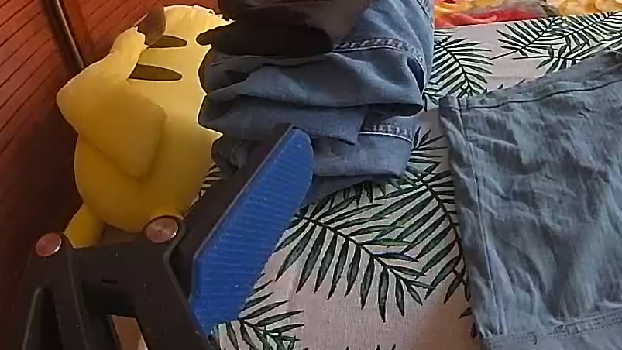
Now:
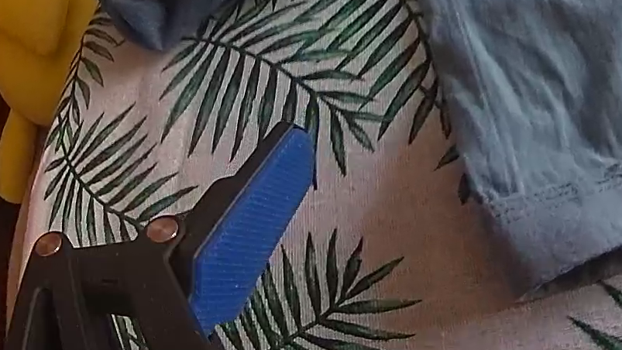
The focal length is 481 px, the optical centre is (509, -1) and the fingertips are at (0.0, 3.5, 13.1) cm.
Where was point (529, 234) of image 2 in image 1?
out of view
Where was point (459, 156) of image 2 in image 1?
[472, 312]
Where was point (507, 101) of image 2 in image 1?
[504, 285]
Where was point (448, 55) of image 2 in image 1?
[473, 253]
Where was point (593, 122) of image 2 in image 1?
[555, 301]
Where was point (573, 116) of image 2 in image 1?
[543, 297]
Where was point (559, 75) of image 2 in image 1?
[538, 272]
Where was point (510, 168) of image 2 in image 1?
[500, 321]
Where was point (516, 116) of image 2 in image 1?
[508, 294]
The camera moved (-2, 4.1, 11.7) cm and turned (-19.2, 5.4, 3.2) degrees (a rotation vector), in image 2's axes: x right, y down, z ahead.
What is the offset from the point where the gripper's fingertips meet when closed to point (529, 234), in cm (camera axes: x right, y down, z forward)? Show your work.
Same point in image 1: out of view, so can't triangulate
Estimated depth ~ 12.0 cm
Right of the camera ~ 0.5 cm
Down from the camera ~ 6.4 cm
Offset = (right, down, depth) - fingertips = (0.5, 6.4, 12.0) - (0.0, 3.5, 13.1) = (0.5, 2.9, -1.1) cm
Between the fingers? no
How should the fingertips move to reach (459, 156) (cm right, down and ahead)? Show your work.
Same point in image 1: (472, 312)
Lens distortion: too large to triangulate
Estimated depth ~ 14.2 cm
Right of the camera ~ -1.5 cm
Down from the camera ~ 4.8 cm
Offset = (right, down, depth) - fingertips = (-1.5, 4.8, 14.2) - (0.0, 3.5, 13.1) = (-1.5, 1.3, 1.1) cm
Between the fingers? maybe
